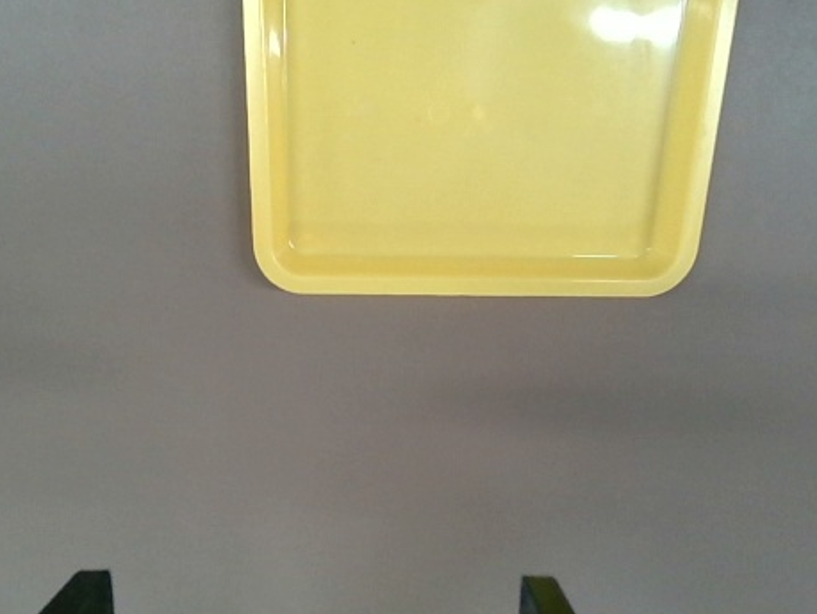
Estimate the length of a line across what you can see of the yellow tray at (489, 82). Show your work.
Actual size ≈ 33.3 cm
Edge pixels: (248, 100), (719, 100)
Size in the image = 719 - 248 = 471 px
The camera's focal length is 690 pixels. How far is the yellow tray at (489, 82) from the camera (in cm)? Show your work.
Depth = focal length × actual size / size in the image = 690 × 33.3 / 471 = 48.8 cm
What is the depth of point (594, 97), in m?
0.507
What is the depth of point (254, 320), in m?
0.560
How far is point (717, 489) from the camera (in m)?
0.610
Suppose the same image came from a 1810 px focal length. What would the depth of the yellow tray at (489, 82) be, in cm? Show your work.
Depth = focal length × actual size / size in the image = 1810 × 33.3 / 471 = 128.0 cm
